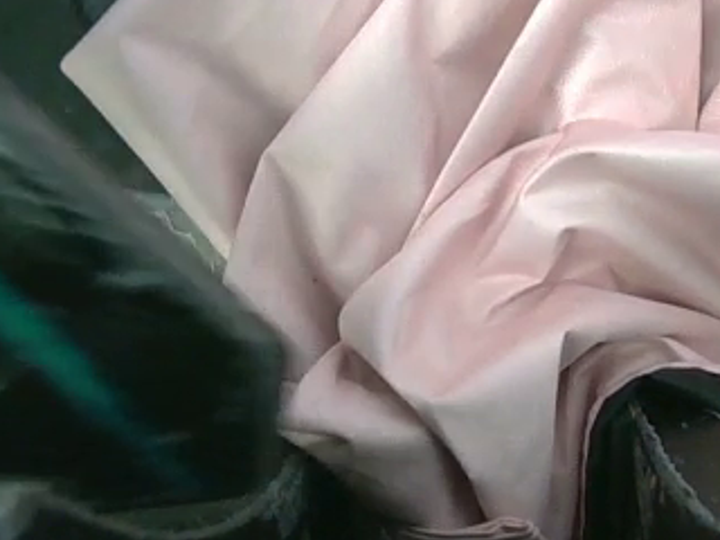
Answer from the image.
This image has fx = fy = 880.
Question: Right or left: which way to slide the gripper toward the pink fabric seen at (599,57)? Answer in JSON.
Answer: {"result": "right"}

